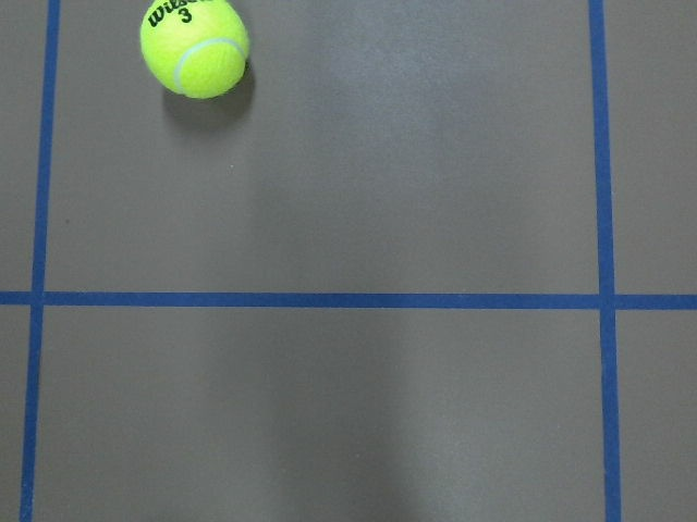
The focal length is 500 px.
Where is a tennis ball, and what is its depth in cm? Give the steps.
Position in the image: (194, 40)
Endpoints: (142, 49), (248, 49)
Span in the image = 248 - 142 = 106 px
Real span ≈ 6.7 cm
Depth = focal length * real span / span in the image = 500 * 6.7 / 106 = 31.6 cm
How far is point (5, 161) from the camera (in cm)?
38.2
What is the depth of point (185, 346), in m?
0.360
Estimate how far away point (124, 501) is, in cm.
35.6
